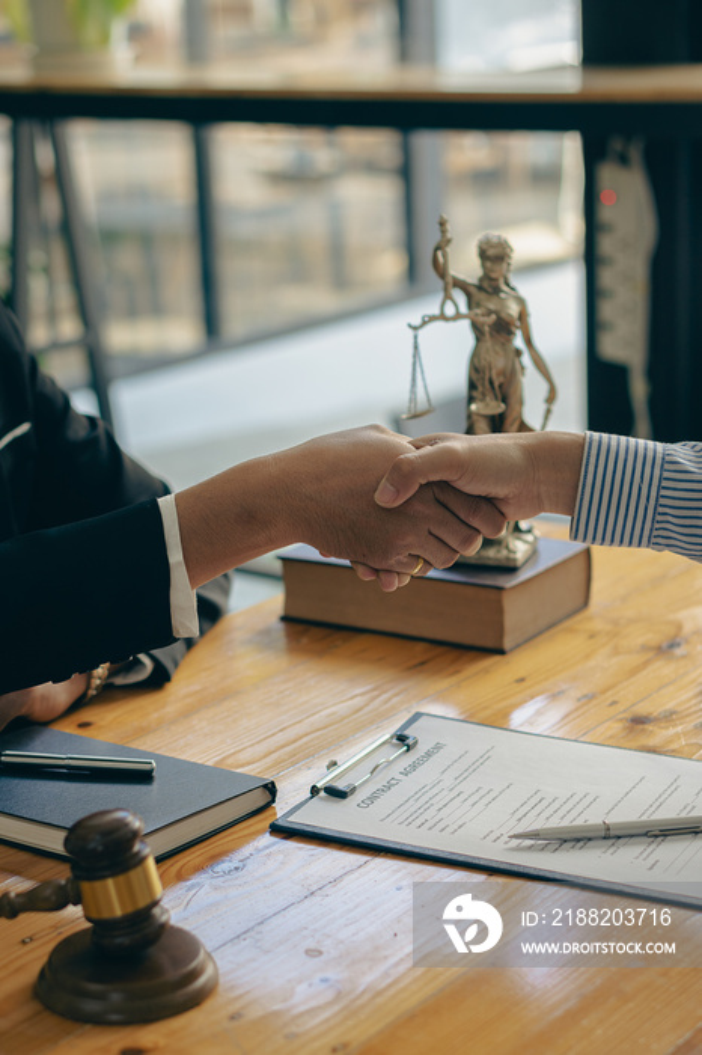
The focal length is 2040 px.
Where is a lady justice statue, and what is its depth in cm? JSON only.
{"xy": [490, 363], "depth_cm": 157.1}
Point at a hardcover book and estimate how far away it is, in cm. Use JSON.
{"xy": [445, 599], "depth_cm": 157.2}
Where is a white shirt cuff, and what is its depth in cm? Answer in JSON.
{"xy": [178, 574], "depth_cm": 134.1}
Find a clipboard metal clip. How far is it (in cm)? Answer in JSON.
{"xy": [356, 758], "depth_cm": 133.9}
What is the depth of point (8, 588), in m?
1.33
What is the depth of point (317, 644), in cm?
159.6
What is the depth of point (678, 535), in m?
1.45
